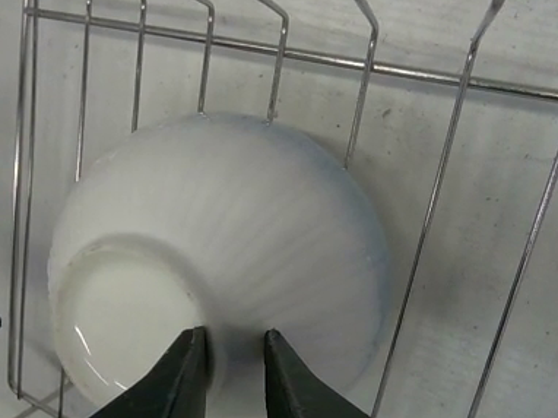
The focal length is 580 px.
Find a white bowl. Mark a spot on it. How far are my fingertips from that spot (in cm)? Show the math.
Where the fingertips would meet: pixel (234, 328), depth ≈ 14.9 cm
White bowl: pixel (222, 224), depth ≈ 15.0 cm
Ahead = object depth - fingertip depth = 15.0 - 14.9 = 0.1 cm
Right of the fingertips ≈ -0.3 cm
Down from the fingertips ≈ -2.7 cm
Total distance = sqrt(ahead^2 + right^2 + down^2) = sqrt(0.1^2 + (-0.3)^2 + (-2.7)^2) = 2.7 cm
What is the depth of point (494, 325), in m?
0.198
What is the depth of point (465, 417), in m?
0.209
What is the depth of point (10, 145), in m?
0.312
